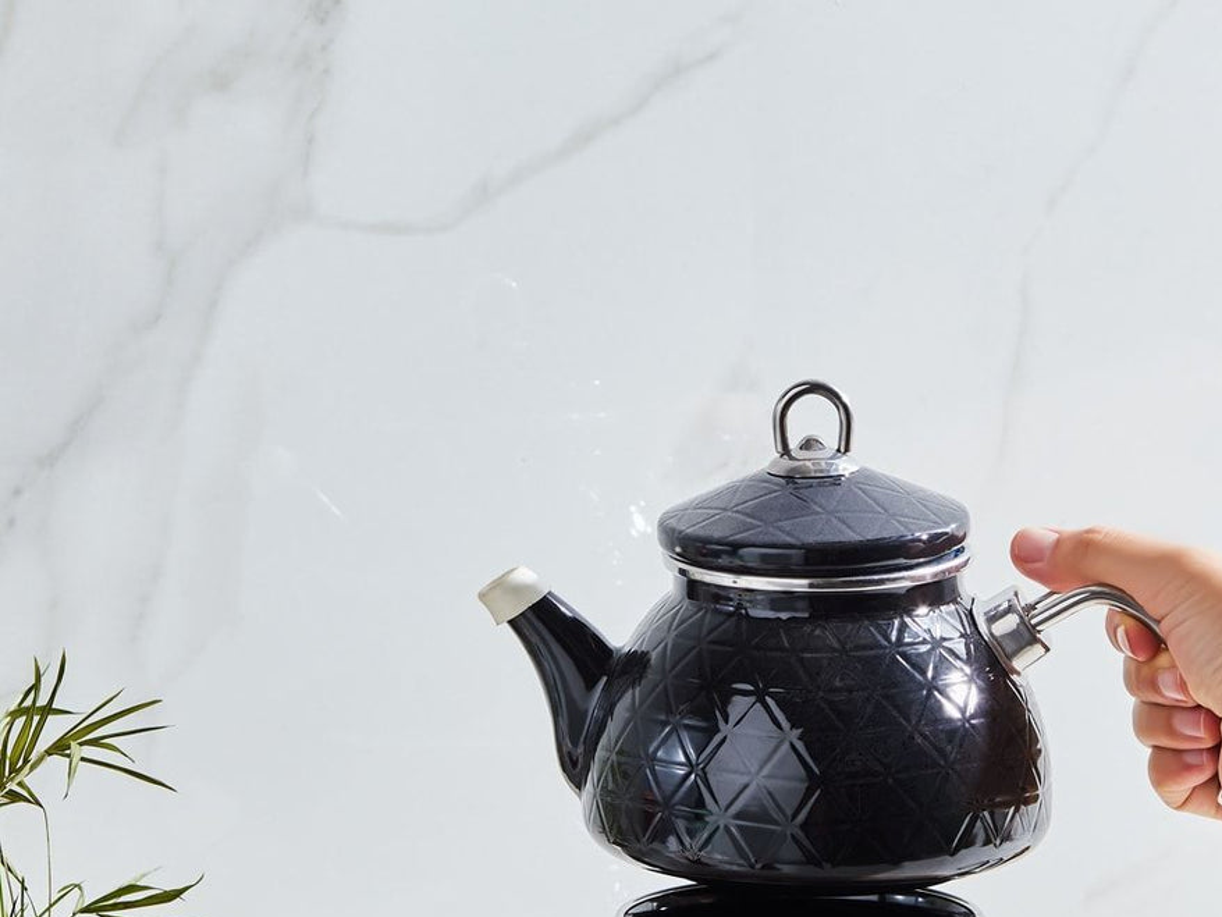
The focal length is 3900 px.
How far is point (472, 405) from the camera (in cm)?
148.4
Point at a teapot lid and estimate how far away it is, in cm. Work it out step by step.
Position in the image: (816, 519)
Edges: (660, 516), (967, 522)
Apparent size = √((967 − 660)² + (522 − 516)²) = 307 px
True size ≈ 9.8 cm
Depth = focal length × true size / apparent size = 3900 × 9.8 / 307 = 124.5 cm
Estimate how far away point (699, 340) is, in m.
1.505
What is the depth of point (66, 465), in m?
1.444
